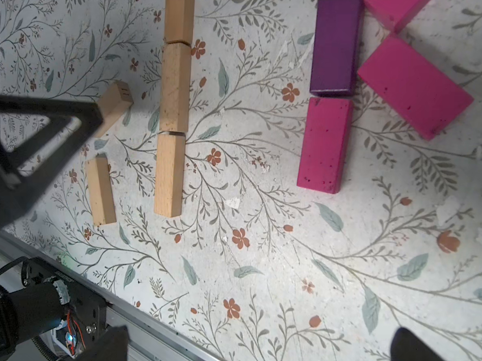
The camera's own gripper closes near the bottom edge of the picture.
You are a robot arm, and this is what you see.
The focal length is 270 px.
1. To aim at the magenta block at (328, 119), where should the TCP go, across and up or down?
Right by 4.5 centimetres, up by 4.4 centimetres
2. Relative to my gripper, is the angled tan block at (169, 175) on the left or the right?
Left
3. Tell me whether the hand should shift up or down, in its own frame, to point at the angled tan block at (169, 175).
Down
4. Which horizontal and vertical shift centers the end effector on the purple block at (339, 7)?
Right by 5.0 centimetres, up by 10.7 centimetres
